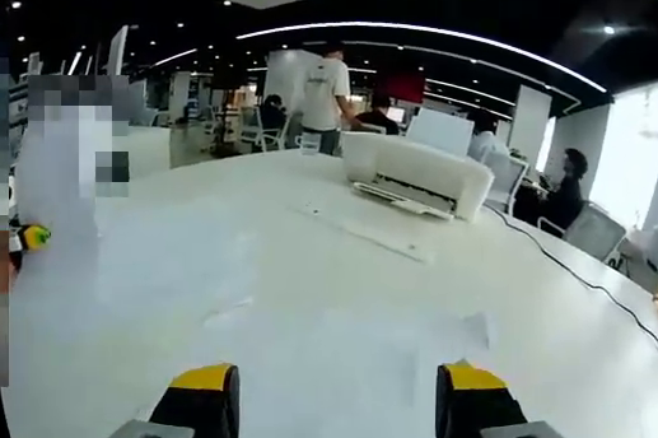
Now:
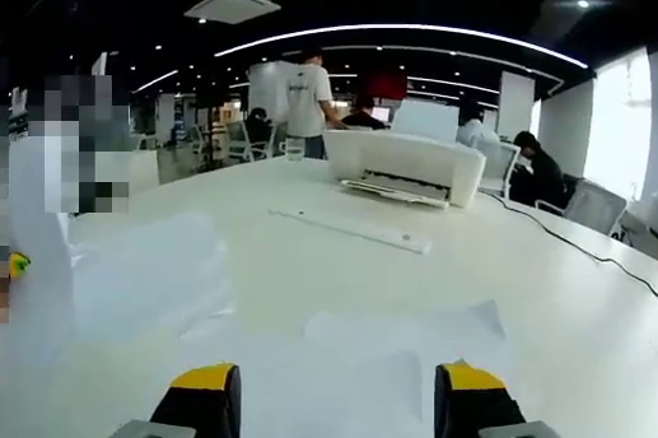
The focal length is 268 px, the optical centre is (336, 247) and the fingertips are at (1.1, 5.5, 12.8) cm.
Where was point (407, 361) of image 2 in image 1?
[406, 365]
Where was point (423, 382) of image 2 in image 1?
[420, 382]
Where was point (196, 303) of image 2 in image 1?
[215, 291]
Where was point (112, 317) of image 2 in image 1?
[136, 299]
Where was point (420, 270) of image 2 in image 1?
[423, 279]
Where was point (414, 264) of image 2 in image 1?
[417, 272]
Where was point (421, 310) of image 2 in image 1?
[423, 316]
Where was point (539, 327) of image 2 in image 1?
[523, 344]
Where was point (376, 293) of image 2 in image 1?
[383, 296]
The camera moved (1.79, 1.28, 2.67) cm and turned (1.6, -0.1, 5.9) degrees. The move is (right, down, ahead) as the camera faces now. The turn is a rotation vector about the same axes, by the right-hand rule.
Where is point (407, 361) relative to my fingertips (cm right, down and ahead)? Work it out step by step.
Match in image 1: (406, 365)
Lens distortion: too large to triangulate
Depth ≈ 19.8 cm
Right of the camera ≈ 5.7 cm
Down from the camera ≈ 9.3 cm
Offset = (right, down, depth) − fingertips = (5.7, 9.3, 19.8) − (1.1, 5.5, 12.8) = (4.6, 3.8, 7.0) cm
Would closing now pinch that exact spot? no
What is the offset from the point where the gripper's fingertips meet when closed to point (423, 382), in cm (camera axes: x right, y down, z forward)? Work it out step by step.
Match in image 1: (420, 382)
Lens distortion: too large to triangulate
Depth ≈ 17.9 cm
Right of the camera ≈ 6.6 cm
Down from the camera ≈ 10.4 cm
Offset = (right, down, depth) − fingertips = (6.6, 10.4, 17.9) − (1.1, 5.5, 12.8) = (5.5, 4.9, 5.1) cm
Would closing now pinch that exact spot? no
